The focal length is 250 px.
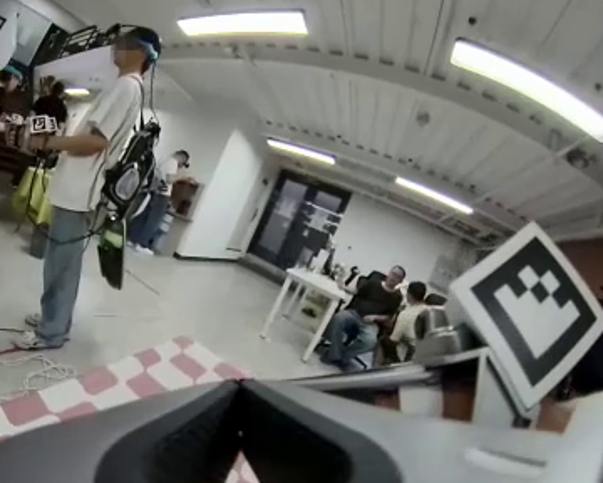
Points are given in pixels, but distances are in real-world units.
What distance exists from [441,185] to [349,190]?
1.742 metres

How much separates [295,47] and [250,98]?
5.130 ft

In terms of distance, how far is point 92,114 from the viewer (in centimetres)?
73.3

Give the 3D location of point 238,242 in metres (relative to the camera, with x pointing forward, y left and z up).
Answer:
(5.157, 1.295, -0.009)

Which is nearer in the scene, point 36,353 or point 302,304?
point 36,353

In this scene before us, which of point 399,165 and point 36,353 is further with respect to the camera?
point 399,165

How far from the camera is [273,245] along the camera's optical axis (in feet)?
17.044

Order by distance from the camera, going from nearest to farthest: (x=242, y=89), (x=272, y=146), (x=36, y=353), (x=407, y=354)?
(x=36, y=353) < (x=407, y=354) < (x=242, y=89) < (x=272, y=146)

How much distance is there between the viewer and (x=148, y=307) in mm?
1847

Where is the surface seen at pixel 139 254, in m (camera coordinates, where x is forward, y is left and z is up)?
(2.997, 2.206, -0.150)

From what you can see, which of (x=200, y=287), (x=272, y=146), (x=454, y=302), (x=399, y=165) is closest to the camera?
(x=454, y=302)

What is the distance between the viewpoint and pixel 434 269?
4875 mm

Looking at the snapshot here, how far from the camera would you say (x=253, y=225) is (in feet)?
17.756

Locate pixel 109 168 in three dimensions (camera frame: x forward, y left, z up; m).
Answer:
(0.858, 0.795, 0.335)

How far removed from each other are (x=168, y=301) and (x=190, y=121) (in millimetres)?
3200

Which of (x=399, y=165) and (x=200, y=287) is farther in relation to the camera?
(x=399, y=165)

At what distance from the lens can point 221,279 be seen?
3.851 metres

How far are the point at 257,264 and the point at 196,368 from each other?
15.631 feet

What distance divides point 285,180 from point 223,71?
8.511 feet

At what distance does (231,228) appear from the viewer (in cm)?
476.3

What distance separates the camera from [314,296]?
444.8 cm

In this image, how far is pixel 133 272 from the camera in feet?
7.650

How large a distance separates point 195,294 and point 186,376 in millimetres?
2450
